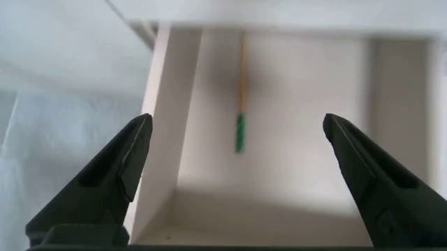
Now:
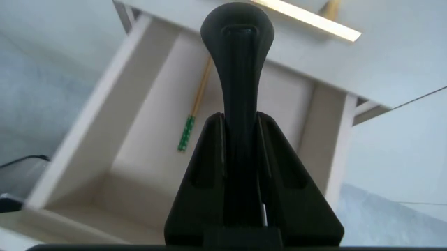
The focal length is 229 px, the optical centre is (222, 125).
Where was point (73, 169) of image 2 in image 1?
[144, 202]
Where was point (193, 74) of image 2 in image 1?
[230, 67]
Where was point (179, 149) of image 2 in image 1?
[237, 151]
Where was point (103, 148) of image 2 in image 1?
[165, 170]
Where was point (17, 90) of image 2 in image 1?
[82, 126]
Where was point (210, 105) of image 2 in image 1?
[256, 95]
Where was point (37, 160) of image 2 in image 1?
hidden
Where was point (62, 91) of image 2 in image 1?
[116, 117]
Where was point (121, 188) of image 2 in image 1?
[192, 202]
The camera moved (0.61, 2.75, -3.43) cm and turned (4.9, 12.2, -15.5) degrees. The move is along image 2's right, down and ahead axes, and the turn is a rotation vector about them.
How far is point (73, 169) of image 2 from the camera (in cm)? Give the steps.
In image 1: (144, 202)
Lens distortion: small
Corrected for the turn = (144, 202) rotated by (-4.9, -12.2, 15.5) degrees = (57, 200)
Shift in y = 200 - 169 = 31 px
Pixels from centre = 200 - 125 = 75 px
Depth = (focal length * move down - pixels from centre * move ahead) / shift = (229 * 2.75 - 75 * (-3.43)) / 31 = (629.75 - (-257.25)) / 31 = 887 / 31 = 28.6 cm
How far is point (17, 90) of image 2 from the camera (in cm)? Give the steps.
In image 1: (82, 126)
Lens distortion: small
Corrected for the turn = (82, 126) rotated by (-4.9, -12.2, 15.5) degrees = (8, 96)
Shift in x = 8 - 17 = -9 px, too small to triangulate
Depth by eye ≈ 75.3 cm
